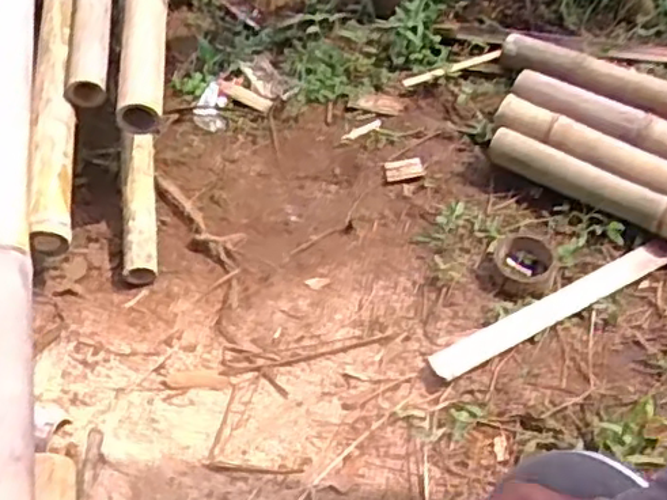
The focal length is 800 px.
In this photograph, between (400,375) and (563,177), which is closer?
(400,375)

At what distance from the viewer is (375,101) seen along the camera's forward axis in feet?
4.553

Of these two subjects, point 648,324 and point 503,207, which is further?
point 503,207

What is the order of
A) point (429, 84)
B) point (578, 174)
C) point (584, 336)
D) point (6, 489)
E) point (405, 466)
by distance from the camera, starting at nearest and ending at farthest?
point (6, 489), point (405, 466), point (584, 336), point (578, 174), point (429, 84)

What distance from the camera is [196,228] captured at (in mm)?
1196

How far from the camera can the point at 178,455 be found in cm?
93.8

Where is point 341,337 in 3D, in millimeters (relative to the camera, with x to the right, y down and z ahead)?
(11, 114, 1038)

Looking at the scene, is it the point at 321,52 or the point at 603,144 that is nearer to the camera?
the point at 603,144

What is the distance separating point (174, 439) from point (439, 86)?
78.1 cm

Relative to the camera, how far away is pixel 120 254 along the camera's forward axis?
45.39 inches

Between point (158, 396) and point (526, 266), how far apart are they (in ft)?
1.690

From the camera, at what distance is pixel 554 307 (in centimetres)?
102.7

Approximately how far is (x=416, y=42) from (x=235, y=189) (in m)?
0.444

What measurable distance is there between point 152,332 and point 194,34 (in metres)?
0.718

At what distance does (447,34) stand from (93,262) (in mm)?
758

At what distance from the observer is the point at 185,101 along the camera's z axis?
1397 millimetres

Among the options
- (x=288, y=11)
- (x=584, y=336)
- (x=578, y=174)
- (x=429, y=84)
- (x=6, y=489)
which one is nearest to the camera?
(x=6, y=489)

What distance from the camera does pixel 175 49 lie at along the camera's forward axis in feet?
5.039

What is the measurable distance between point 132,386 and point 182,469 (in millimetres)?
143

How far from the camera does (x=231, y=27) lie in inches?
61.53

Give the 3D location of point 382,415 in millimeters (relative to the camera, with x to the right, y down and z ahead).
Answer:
(58, 195, 942)

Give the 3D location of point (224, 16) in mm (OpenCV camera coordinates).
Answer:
(-217, -465, 1603)

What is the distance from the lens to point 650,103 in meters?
1.268
